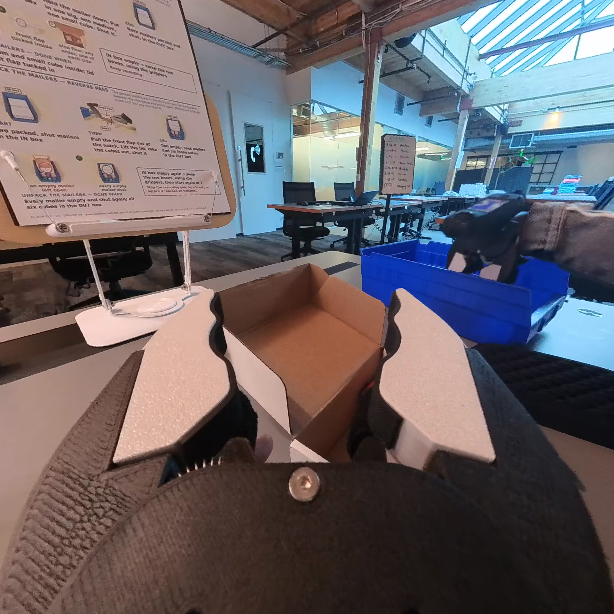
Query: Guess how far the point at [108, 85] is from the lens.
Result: That's 14.1 in.
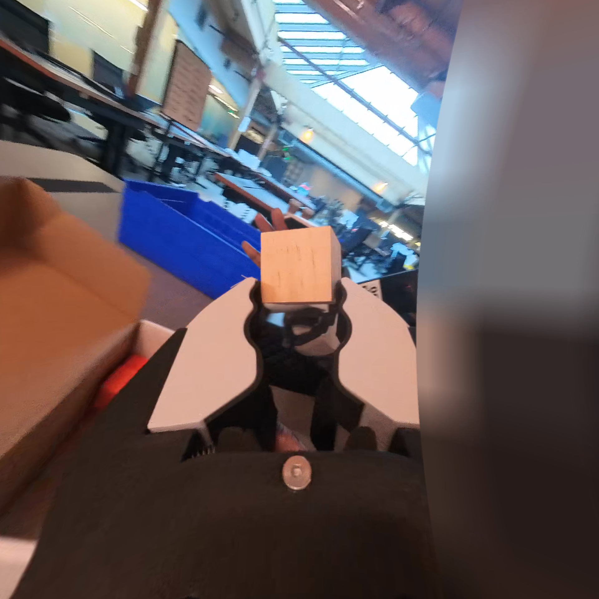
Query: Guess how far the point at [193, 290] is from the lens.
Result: That's 16.5 in.
